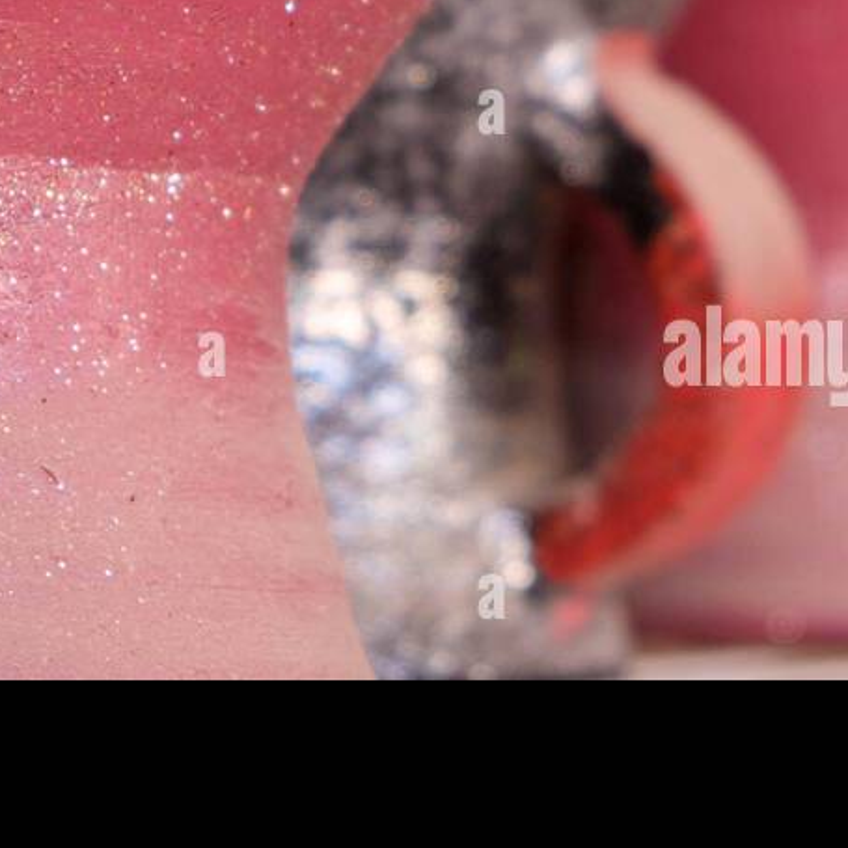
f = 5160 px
- Estimate how far the orange painted handle at (690,276) lies from pixel (744,312) in the physical scene.
- ~0.8 centimetres
- Using depth, how far is pixel (479,278) from pixel (716,347)?
- ~4.4 centimetres
- Check whether the distance from the camera to the orange painted handle at (690,276) is below 30 centimetres. True or false?
- false
- how far away is pixel (479,278) from the camera in this shot
- ~56.8 centimetres
- Find the distance between pixel (744,312) and the camera.
- ~53.1 centimetres
- What depth would a depth sensor at the camera report for pixel (716,347)?
- ~53.1 centimetres
- What's the camera's distance to pixel (433,479)?
- ~56.2 centimetres
